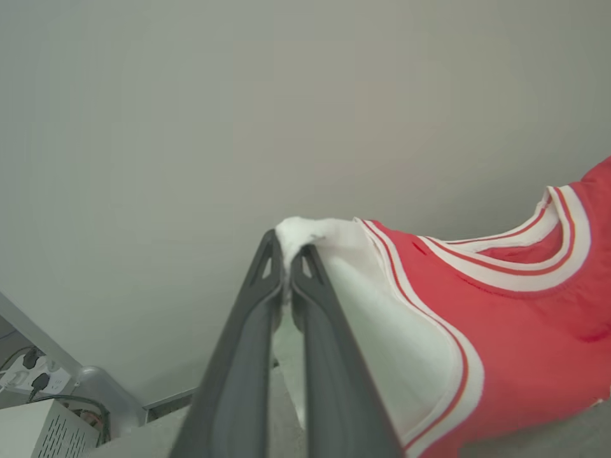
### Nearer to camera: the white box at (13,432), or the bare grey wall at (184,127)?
The bare grey wall

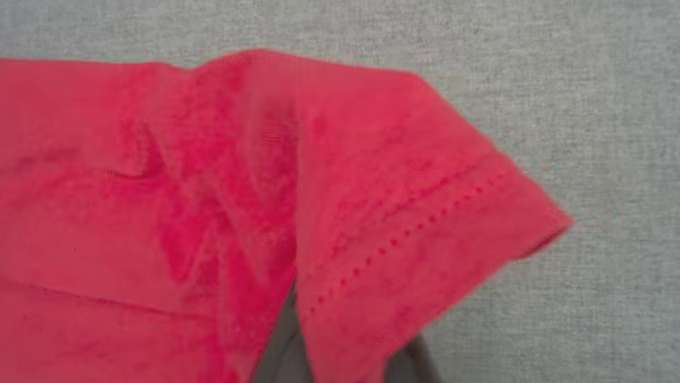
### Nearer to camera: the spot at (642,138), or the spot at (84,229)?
The spot at (642,138)

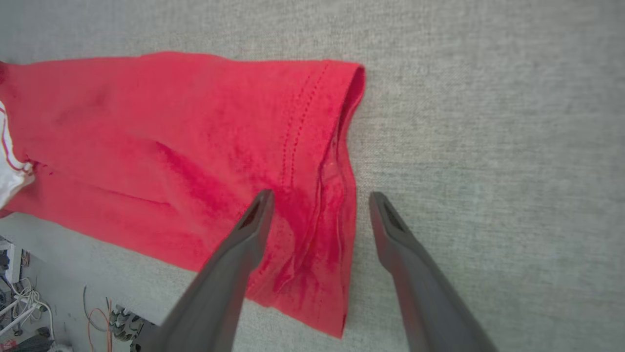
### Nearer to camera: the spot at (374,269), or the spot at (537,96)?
The spot at (537,96)

